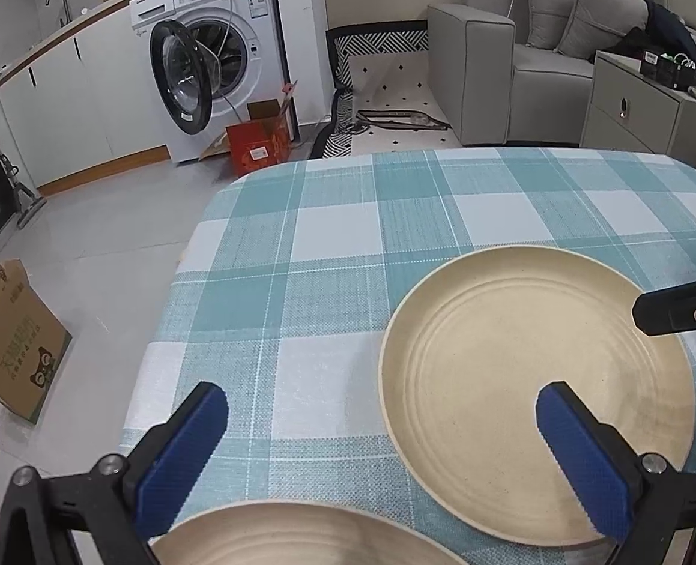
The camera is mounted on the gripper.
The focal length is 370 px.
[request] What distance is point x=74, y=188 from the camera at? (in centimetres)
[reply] Looks like 169.5 centimetres.
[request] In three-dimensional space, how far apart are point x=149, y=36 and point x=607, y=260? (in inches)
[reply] Best guess: 64.6 inches.
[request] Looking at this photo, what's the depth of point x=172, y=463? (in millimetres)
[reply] Looks like 74 millimetres.
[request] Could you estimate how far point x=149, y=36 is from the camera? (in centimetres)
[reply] Close to 108.1 centimetres.
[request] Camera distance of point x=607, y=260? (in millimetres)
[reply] It's roughly 254 millimetres from the lens.
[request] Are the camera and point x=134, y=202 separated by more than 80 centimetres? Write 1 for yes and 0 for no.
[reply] 1
